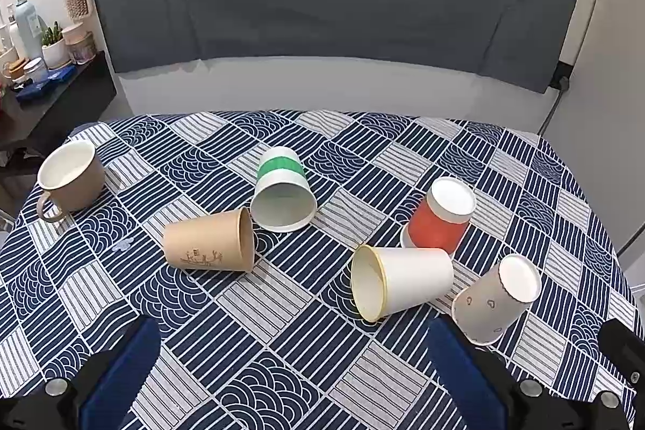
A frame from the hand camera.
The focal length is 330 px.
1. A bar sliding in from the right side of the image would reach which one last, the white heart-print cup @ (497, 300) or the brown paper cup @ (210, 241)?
the brown paper cup
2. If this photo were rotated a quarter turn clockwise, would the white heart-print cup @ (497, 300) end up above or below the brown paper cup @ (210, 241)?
below
